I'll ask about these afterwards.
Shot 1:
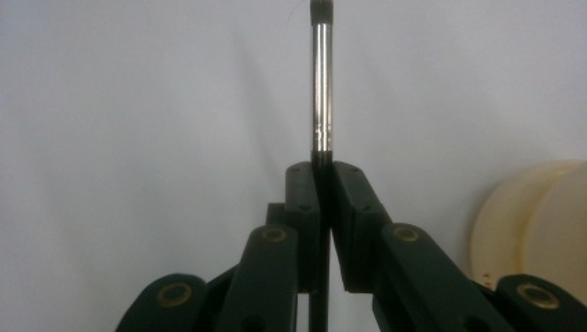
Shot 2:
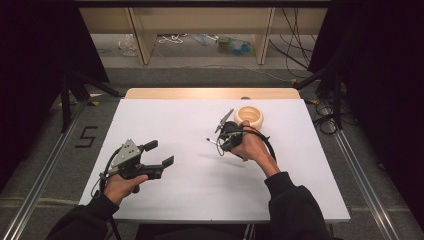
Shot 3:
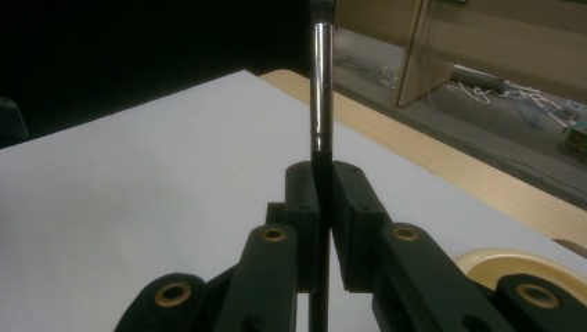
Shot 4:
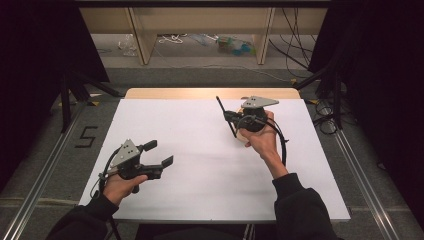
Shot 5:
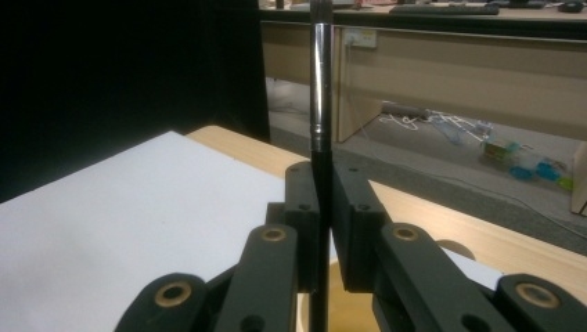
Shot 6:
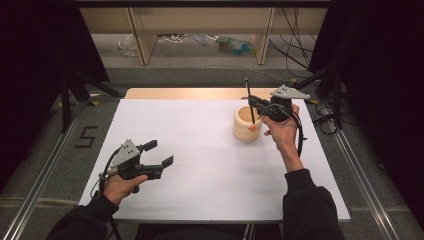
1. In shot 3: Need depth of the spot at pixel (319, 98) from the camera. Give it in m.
0.087
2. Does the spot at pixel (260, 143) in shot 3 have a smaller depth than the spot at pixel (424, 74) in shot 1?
No.
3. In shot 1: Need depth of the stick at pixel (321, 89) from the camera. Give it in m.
0.086
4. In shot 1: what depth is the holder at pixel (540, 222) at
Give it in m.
0.121
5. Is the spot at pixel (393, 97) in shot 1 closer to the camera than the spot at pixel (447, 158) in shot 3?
Yes.
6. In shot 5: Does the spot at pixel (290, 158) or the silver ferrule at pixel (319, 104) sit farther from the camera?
spot at pixel (290, 158)
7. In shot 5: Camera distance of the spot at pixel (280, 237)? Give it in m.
0.069
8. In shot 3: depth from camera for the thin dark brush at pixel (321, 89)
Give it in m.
0.088
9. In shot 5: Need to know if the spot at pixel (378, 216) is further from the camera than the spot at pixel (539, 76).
No.
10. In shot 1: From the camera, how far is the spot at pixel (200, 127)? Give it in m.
0.159
